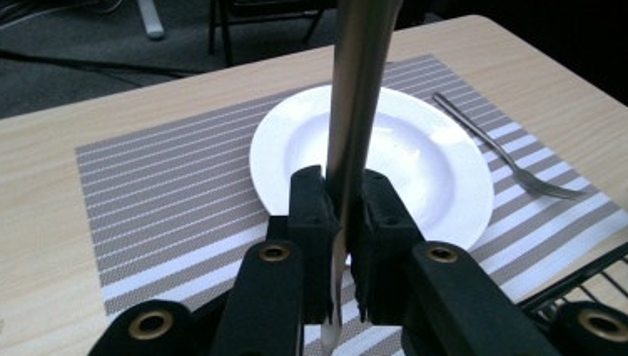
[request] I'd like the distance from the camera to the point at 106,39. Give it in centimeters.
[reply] 151.2
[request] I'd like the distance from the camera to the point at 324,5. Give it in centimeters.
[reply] 109.3
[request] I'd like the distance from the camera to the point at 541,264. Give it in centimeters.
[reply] 30.9
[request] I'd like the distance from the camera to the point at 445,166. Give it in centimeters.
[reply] 33.8
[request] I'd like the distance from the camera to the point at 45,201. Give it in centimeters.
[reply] 29.3
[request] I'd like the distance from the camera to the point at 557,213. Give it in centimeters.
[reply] 34.8
